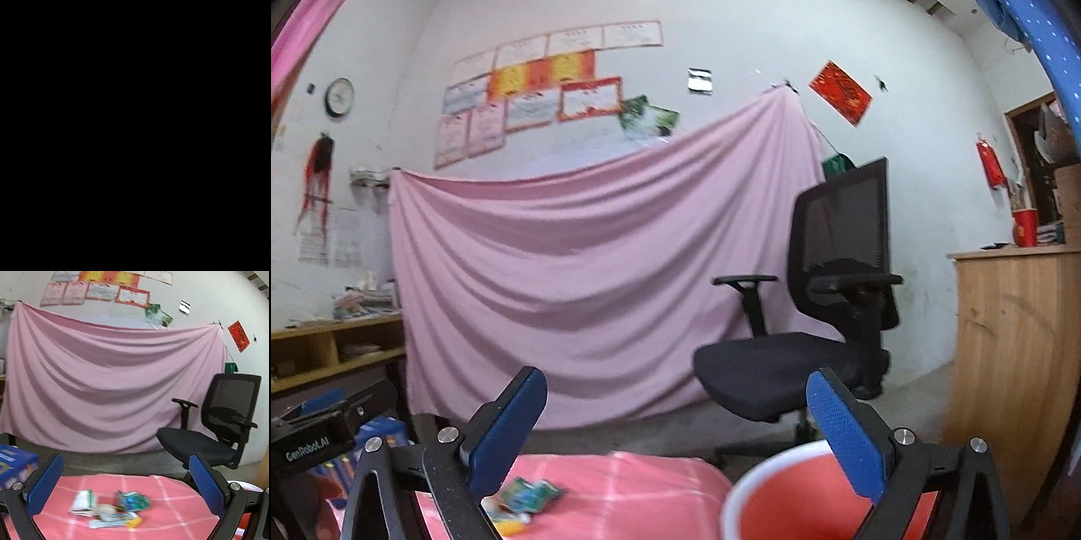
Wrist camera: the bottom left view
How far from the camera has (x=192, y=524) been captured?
8.30 inches

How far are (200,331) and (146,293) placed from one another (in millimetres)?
592

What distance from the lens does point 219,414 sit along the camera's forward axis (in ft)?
3.083

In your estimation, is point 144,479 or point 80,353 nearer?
point 144,479

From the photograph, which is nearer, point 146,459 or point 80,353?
point 80,353

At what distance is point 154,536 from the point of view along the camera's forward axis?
0.599 ft

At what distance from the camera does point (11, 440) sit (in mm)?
917

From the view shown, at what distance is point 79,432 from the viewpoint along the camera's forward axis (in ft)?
3.291

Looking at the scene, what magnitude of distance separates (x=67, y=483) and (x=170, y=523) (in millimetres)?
255

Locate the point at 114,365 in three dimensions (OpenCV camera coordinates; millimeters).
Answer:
(-143, -288, 1038)

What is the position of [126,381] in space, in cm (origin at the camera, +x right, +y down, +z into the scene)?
(-5.6, -17.0, 104.6)

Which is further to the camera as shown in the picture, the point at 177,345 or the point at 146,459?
the point at 146,459

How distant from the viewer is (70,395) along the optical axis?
966 millimetres

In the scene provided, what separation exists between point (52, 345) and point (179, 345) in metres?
0.979

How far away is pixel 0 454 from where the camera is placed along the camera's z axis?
0.204 m

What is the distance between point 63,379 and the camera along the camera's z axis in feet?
3.049

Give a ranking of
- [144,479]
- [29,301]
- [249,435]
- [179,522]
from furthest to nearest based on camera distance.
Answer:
[249,435], [29,301], [144,479], [179,522]

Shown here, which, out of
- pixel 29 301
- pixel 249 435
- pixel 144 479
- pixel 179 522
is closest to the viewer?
pixel 179 522

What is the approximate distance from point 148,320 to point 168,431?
34.97 inches

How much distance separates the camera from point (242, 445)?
574 millimetres

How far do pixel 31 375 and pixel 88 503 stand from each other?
3.241 ft

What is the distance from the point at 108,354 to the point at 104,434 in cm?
57.7

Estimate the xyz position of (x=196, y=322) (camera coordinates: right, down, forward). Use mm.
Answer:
(603, -792, 1161)
